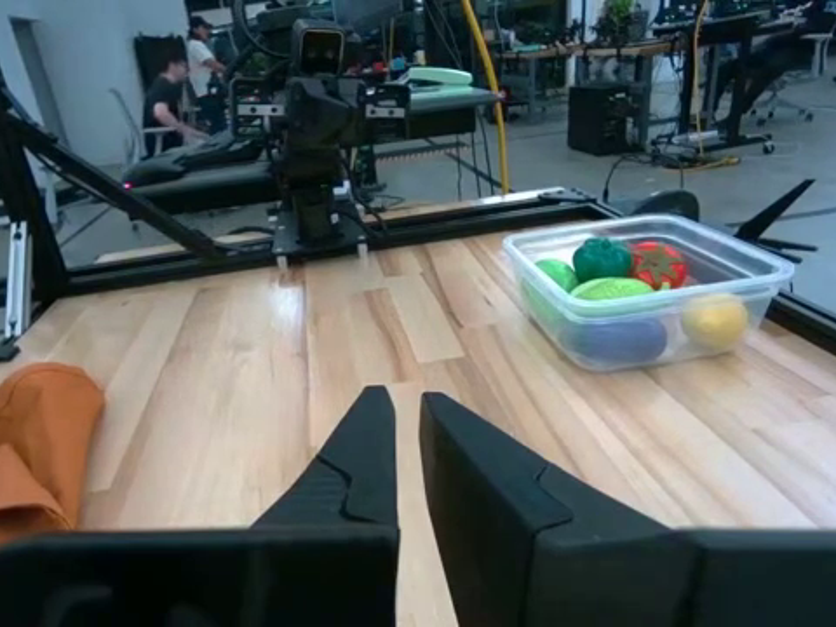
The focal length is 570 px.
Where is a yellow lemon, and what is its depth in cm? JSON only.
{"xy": [714, 316], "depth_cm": 39.8}
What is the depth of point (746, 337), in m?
0.447
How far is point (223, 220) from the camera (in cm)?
106.5
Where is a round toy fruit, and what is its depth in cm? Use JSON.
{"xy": [659, 269], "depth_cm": 49.1}
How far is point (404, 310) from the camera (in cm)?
58.1
